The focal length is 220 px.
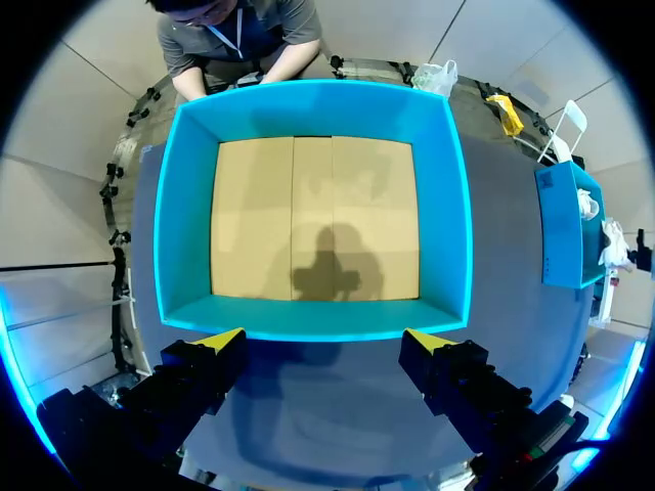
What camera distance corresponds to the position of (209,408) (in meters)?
0.056

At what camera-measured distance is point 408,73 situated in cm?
105.3

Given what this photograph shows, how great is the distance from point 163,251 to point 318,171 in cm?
26.2

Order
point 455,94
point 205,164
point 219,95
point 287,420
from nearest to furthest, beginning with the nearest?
point 219,95 < point 205,164 < point 287,420 < point 455,94

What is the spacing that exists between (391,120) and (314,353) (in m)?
0.399

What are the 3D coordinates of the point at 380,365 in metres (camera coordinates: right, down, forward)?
(0.099, 0.209, 0.344)

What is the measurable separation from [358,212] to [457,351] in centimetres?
29.4

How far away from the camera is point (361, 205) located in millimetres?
339

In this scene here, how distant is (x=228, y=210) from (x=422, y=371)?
0.354 meters

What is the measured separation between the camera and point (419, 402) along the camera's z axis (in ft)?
1.131

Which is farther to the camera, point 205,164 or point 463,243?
point 205,164

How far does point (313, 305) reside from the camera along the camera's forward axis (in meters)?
0.317

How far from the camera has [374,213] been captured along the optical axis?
1.114 feet

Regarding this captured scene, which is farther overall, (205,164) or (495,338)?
(495,338)

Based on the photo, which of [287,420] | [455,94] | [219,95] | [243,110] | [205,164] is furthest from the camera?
[455,94]

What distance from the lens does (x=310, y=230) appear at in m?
0.339

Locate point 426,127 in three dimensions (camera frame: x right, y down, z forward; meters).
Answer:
(0.156, -0.191, 0.269)

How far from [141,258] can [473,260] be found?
0.679m

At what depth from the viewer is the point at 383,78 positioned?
1.145m

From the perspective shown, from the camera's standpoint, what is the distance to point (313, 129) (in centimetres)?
31.7

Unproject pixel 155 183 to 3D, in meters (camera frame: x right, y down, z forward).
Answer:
(-0.366, -0.144, 0.342)

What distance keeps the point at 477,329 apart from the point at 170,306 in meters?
0.536

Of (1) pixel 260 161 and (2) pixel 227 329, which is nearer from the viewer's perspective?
(2) pixel 227 329
